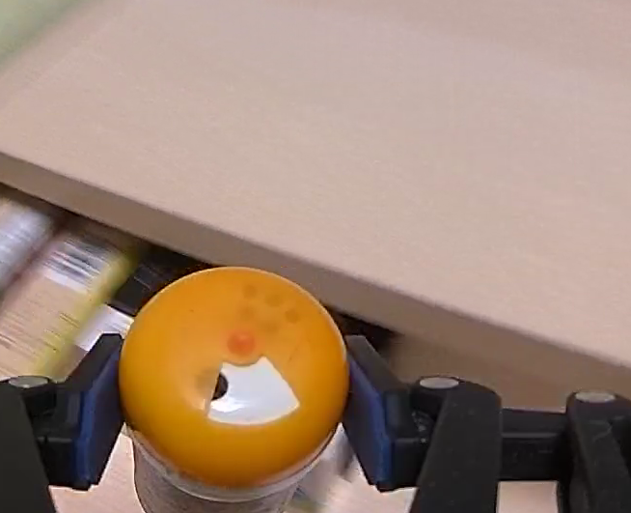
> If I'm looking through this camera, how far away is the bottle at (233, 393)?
112 mm.
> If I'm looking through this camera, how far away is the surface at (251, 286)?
125 mm.
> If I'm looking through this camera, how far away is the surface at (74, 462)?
92 mm.
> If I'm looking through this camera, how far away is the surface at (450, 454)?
81 mm.
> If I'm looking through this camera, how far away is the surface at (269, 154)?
310 mm.
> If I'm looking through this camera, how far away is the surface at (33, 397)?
95 mm.
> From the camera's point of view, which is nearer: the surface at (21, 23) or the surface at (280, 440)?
The surface at (280, 440).
